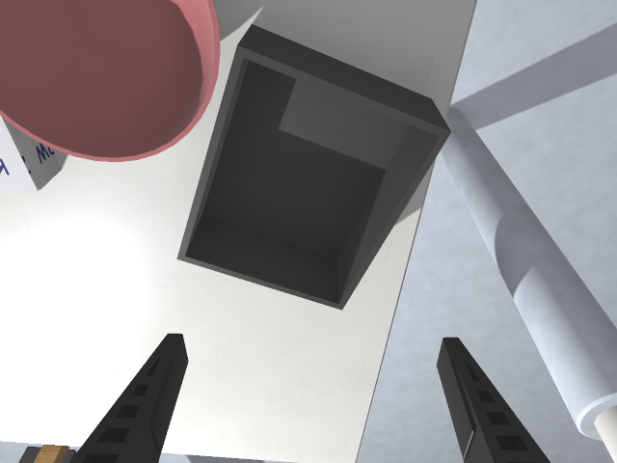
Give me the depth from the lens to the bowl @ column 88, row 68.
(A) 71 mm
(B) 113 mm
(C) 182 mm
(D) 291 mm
D
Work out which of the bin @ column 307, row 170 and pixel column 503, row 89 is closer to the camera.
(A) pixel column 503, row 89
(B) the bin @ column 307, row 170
B
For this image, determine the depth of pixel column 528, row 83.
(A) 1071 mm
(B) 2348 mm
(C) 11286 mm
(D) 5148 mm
A
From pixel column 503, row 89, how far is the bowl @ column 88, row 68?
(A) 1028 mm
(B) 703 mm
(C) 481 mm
A
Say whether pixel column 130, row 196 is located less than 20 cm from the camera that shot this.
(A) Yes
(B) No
B
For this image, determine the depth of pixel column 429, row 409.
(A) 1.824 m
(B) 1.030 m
A
